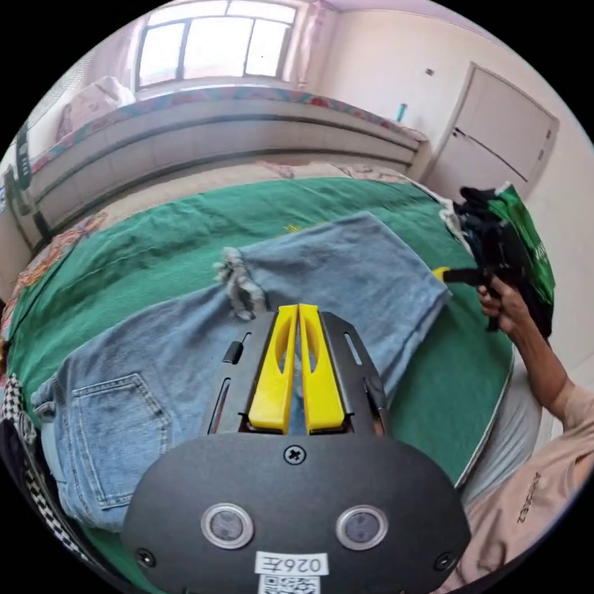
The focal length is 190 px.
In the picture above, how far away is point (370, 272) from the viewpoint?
0.30 metres

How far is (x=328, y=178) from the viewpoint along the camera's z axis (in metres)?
0.56

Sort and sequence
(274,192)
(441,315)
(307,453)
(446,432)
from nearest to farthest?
(307,453) → (446,432) → (441,315) → (274,192)

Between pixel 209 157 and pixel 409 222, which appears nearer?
pixel 409 222

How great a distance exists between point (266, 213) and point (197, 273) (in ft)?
0.68

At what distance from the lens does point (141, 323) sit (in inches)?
7.84

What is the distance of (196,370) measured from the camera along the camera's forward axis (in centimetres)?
19.0

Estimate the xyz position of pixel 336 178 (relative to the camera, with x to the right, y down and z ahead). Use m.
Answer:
(0.135, -0.414, 0.578)

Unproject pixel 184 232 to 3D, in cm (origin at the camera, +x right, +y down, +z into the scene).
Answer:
(-23.0, -13.6, 33.9)

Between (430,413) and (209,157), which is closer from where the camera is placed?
(430,413)

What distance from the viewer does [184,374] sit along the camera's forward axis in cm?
18.4

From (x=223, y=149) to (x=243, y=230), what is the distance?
3.067ft

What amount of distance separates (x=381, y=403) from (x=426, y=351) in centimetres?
26.9

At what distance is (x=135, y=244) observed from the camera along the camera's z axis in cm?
30.0

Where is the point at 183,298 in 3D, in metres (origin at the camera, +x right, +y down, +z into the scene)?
(-0.155, 0.000, 0.231)

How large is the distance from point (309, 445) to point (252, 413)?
26 millimetres

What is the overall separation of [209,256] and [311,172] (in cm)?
52.5

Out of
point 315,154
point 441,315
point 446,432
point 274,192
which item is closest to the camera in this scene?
point 446,432

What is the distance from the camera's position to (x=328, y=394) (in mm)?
68

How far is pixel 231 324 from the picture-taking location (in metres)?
0.23

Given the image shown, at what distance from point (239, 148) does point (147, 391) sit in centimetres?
126.0

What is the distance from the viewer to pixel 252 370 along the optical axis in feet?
0.25

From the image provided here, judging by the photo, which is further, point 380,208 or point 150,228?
point 380,208
